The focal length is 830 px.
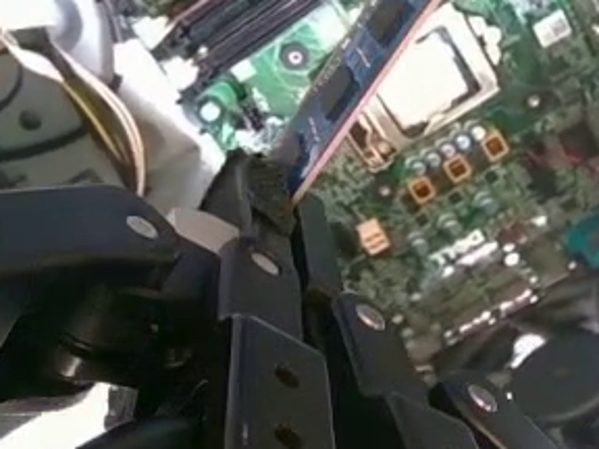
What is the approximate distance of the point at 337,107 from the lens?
158mm

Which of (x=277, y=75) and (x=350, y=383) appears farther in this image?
(x=277, y=75)

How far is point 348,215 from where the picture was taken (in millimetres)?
387

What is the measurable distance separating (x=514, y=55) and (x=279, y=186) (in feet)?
0.765

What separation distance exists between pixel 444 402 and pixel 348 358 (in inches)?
0.56

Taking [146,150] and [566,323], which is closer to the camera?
[566,323]

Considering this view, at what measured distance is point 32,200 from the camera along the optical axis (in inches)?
3.94

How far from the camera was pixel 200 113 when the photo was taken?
358 millimetres

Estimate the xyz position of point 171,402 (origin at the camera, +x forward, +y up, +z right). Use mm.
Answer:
(101, -22, -16)

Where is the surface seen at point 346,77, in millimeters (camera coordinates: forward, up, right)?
(158, 28, 9)

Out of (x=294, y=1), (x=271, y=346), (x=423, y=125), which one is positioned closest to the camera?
(x=271, y=346)

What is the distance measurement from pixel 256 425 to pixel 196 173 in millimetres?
277

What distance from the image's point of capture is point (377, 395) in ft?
0.327

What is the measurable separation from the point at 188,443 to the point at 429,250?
325 mm

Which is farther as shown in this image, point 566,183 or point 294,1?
point 566,183

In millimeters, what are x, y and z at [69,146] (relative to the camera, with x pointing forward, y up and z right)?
(371, 36, -105)

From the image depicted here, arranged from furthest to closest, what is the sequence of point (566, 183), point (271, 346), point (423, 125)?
point (566, 183) > point (423, 125) > point (271, 346)

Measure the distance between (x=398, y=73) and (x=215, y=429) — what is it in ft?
0.945

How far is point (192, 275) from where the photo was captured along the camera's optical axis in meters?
0.114

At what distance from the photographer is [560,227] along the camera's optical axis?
1.306ft

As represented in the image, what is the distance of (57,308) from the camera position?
100 mm

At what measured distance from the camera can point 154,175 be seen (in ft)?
1.232

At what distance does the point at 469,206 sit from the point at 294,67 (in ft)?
0.350
